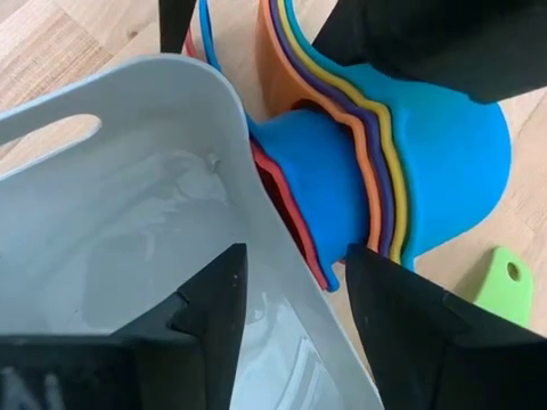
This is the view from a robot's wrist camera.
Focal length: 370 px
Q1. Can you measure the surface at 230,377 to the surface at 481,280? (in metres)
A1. About 0.17m apart.

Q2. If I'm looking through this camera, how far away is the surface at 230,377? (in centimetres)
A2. That's 9cm.

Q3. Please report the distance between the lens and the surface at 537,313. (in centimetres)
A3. It's roughly 21cm from the lens.

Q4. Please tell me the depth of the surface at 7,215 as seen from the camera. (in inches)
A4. That's 6in.

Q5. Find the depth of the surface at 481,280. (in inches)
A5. Maybe 8in.

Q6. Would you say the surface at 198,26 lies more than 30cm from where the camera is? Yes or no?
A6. No.

